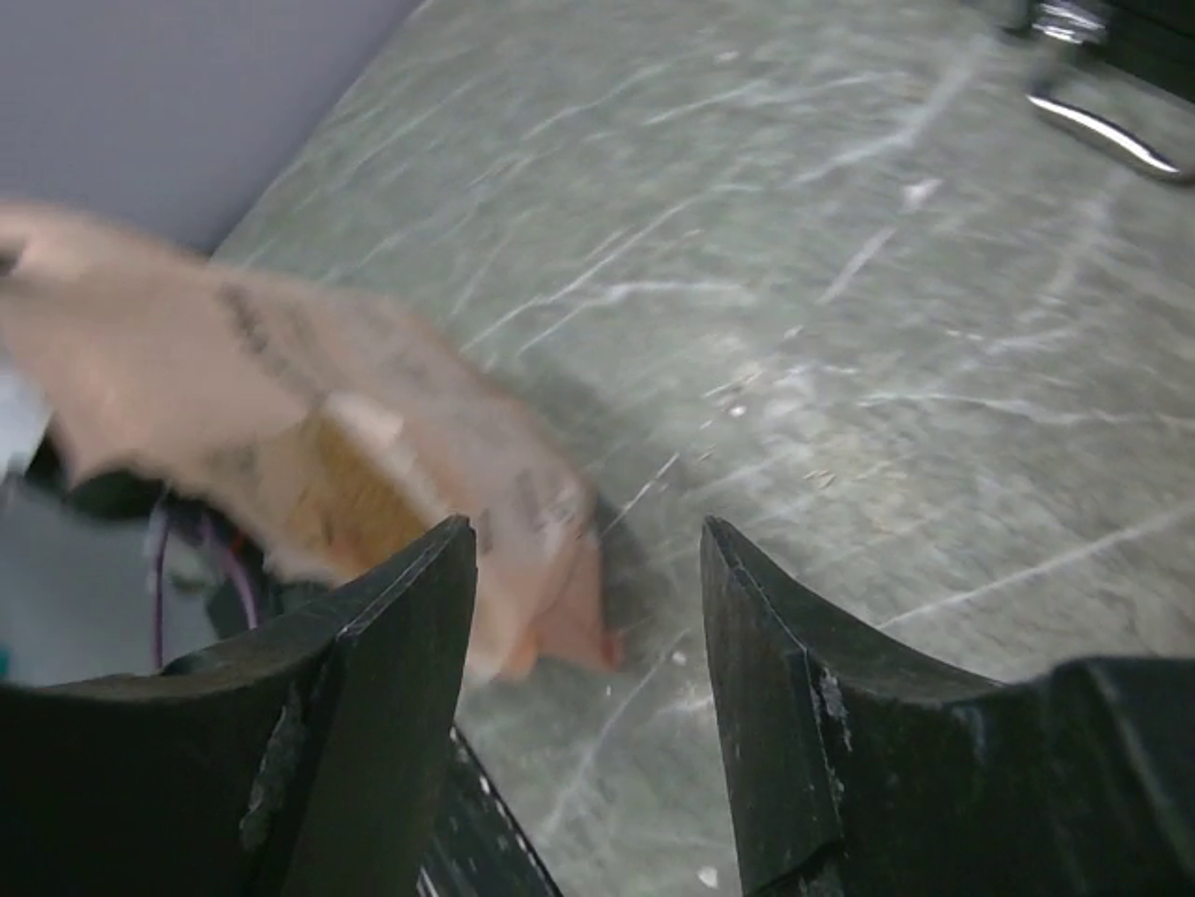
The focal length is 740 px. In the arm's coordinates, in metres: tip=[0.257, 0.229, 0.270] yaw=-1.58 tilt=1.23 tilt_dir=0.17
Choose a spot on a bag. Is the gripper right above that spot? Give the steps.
Bag: pixel (333, 428)
Going straight down, the gripper lands at: (832, 624)
Gap right in the picture ~ -0.118 m
Gap up in the picture ~ 0.053 m
Picture right, in the arm's axes = (cos(yaw), sin(yaw)) = (cos(-1.58), sin(-1.58)) = (-0.009, -1.000)
Picture up, in the arm's axes = (-sin(yaw), cos(yaw)) = (1.000, -0.009)
Move = gap right * picture right + gap up * picture up = -0.118 * (-0.009, -1.000) + 0.053 * (1.000, -0.009) = (0.054, 0.118) m
New position = tip + move = (0.257, 0.229) + (0.054, 0.118) = (0.311, 0.347) m
Length of the move = sqrt(0.054**2 + 0.118**2) = 0.130 m
Lined up (within 0.02 m)? 0.130 >= 0.02, so no
